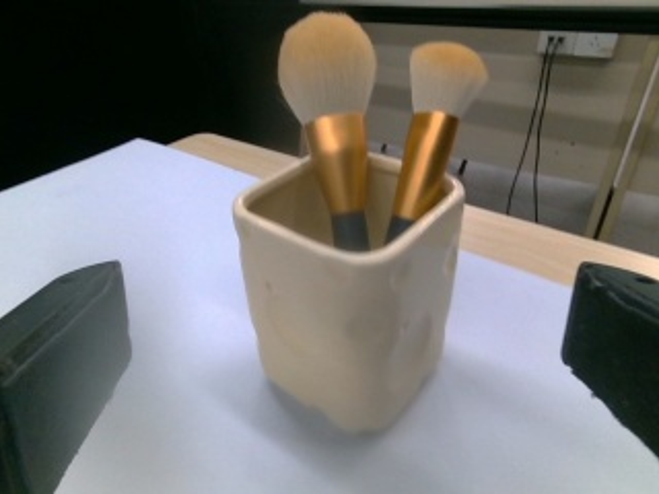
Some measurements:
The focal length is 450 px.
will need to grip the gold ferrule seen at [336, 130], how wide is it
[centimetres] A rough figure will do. My estimate is 2 cm.
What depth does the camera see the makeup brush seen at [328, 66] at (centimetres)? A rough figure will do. The depth is 20 cm.
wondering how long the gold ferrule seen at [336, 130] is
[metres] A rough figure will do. close to 0.04 m
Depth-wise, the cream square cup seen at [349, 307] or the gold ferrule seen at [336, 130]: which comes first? It looks like the cream square cup is nearer.
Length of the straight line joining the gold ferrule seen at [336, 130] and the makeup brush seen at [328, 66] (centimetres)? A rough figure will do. About 3 cm.
